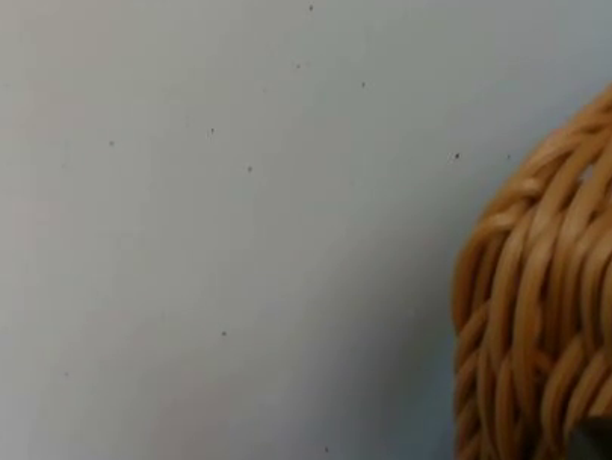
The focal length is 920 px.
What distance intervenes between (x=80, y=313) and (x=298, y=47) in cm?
8.0

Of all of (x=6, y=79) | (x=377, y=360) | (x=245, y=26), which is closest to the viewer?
(x=6, y=79)

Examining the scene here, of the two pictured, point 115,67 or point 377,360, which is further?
point 377,360

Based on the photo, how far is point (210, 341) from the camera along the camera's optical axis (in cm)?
22.0

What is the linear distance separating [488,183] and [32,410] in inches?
6.54

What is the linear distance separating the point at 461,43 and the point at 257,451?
129 millimetres

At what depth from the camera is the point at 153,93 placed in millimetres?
193

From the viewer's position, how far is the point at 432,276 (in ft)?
0.94

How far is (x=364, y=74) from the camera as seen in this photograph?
24.0cm

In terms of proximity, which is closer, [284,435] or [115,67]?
[115,67]

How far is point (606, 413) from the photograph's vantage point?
0.395ft

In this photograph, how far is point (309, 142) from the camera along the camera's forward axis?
0.753 feet

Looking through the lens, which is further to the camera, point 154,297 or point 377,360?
point 377,360

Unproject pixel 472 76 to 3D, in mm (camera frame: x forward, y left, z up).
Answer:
(278, -50, 46)

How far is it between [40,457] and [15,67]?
7.8cm

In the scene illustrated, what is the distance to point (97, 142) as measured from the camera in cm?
18.6

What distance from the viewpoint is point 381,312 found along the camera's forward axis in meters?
0.27

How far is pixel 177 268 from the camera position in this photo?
0.681 ft

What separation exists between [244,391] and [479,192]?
0.357ft

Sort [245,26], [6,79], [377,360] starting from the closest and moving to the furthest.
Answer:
1. [6,79]
2. [245,26]
3. [377,360]

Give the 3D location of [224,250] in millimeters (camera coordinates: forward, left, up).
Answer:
(217, 19, -5)

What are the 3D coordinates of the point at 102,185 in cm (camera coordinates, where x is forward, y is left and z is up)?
(18.8, 4.1, 0.9)

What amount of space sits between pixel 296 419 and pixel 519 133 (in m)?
0.12
